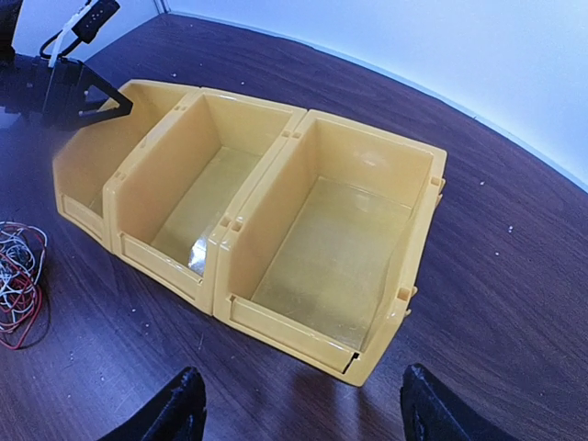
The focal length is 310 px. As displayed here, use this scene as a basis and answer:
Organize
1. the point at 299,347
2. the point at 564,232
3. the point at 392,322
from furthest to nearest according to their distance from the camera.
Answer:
the point at 564,232, the point at 299,347, the point at 392,322

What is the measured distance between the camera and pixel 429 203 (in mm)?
202

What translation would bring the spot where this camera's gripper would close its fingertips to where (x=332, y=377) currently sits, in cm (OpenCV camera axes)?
(2.4, 6.7, 12.5)

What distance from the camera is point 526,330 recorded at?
0.213 metres

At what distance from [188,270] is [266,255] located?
2.56 inches

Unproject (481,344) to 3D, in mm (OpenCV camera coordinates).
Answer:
(153, 105, 215)

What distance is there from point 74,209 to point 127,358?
156 mm

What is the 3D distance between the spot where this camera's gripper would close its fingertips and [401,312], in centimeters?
9.7

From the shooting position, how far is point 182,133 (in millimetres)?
277

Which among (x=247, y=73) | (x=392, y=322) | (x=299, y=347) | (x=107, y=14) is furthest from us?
(x=247, y=73)

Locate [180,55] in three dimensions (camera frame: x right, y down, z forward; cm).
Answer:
(-21.5, -29.7, 48.8)

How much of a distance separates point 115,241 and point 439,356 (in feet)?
0.958

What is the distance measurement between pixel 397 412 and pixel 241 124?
29.2 cm

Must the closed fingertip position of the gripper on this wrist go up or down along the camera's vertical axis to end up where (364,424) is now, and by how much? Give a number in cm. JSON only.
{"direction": "down", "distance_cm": 10.0}

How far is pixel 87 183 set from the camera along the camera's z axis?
298 millimetres

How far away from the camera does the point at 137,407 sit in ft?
0.687

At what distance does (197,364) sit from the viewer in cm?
22.9

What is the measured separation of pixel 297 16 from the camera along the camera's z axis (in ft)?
1.503

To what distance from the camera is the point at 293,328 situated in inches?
7.77

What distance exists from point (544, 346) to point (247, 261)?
272mm

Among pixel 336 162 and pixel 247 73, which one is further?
pixel 247 73

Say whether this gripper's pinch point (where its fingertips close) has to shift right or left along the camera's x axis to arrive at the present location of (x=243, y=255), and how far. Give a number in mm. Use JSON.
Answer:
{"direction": "left", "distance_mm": 40}

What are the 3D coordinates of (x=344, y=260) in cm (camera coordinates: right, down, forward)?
(3.9, 3.6, 26.4)

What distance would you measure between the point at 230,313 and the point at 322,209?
0.425 feet

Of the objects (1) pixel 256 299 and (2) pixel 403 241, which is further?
(1) pixel 256 299

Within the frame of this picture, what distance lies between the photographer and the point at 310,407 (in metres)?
0.207

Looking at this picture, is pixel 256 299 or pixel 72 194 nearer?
pixel 256 299
